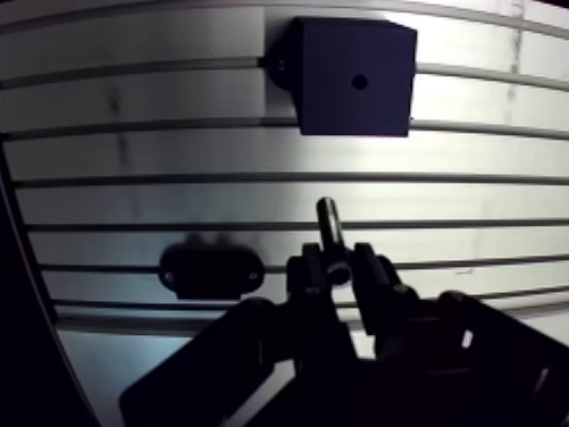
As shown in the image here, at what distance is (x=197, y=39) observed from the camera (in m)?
0.314

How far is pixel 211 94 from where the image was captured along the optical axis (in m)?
0.338

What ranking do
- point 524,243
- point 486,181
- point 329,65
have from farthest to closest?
point 524,243 → point 486,181 → point 329,65

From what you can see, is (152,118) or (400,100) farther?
(152,118)

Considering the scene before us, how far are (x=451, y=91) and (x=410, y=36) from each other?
10.8cm

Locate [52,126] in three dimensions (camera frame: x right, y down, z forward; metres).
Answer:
(-0.203, -0.077, 0.339)

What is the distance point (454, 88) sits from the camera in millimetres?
341

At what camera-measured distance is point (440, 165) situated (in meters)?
0.377

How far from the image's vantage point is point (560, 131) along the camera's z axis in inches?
14.50

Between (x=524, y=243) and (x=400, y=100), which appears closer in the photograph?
(x=400, y=100)

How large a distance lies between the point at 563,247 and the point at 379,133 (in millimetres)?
317

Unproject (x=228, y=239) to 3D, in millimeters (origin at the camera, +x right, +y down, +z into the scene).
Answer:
(-52, 24, 408)

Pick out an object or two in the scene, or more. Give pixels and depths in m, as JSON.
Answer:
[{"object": "slotted table", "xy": [530, 148], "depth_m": 0.371}, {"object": "black oval holder", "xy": [211, 271], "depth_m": 0.411}, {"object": "dark square block", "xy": [354, 76], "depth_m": 0.273}]

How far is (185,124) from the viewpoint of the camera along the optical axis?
35.5 cm

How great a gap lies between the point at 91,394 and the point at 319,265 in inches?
19.48

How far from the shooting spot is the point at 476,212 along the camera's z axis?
1.331 feet

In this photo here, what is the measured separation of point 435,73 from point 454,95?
0.086 feet

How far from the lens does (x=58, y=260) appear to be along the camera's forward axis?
411mm
